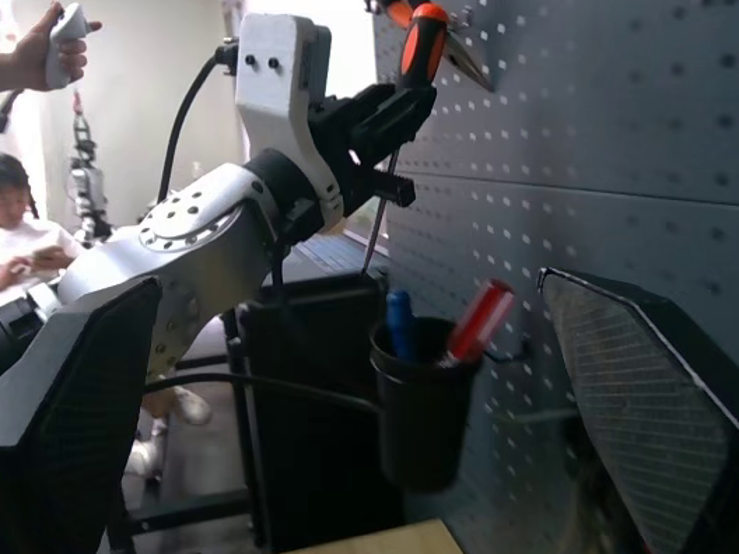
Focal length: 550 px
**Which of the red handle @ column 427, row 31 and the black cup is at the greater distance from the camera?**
the black cup

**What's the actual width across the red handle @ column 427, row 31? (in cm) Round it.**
2 cm

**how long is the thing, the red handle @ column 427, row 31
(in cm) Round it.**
5 cm

